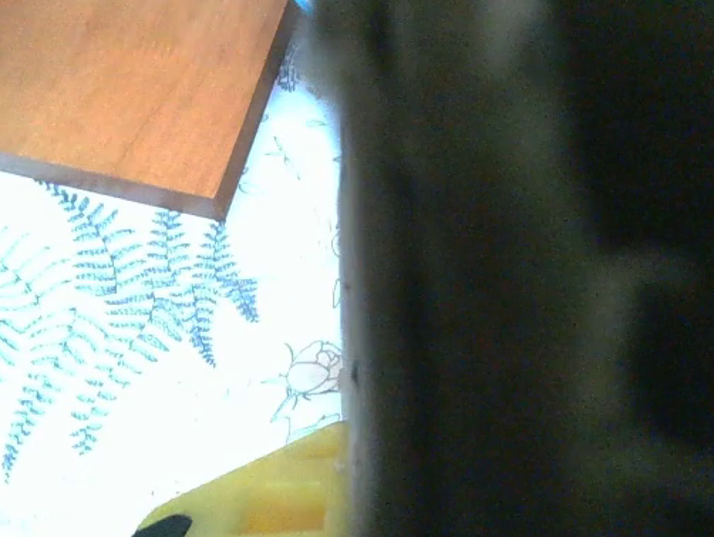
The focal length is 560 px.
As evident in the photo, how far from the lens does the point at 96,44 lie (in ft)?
0.653

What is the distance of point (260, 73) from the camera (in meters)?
0.197

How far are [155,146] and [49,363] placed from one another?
0.078 m

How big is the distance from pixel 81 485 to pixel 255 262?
0.278ft

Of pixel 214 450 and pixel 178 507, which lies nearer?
pixel 178 507

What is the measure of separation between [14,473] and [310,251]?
0.368 ft

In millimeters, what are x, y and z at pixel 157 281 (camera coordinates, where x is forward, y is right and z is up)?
(189, -68, -4)

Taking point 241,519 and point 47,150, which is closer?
point 241,519

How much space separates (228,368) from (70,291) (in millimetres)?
61

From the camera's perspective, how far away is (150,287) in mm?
188

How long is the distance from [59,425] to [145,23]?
0.143 m

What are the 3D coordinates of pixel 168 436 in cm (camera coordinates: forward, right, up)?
(17.3, -5.8, -5.1)

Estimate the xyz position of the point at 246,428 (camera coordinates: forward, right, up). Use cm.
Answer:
(17.4, -3.4, -4.9)

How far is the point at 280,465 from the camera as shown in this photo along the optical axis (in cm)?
7.7

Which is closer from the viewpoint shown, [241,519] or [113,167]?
[241,519]

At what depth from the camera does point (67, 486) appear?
0.167 metres

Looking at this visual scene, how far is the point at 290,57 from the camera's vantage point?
22.0 cm

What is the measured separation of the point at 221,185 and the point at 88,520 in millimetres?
108

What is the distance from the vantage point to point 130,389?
0.177m

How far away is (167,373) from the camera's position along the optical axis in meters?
0.179

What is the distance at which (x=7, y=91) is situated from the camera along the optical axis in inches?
7.55
